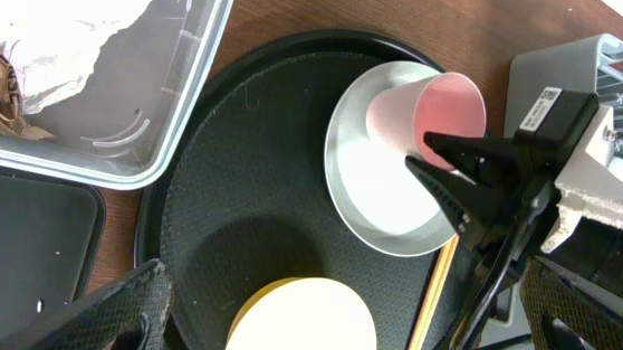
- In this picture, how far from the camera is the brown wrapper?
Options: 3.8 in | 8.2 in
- 8.2 in
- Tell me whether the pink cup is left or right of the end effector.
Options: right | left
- right
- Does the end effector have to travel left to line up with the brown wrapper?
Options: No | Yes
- Yes
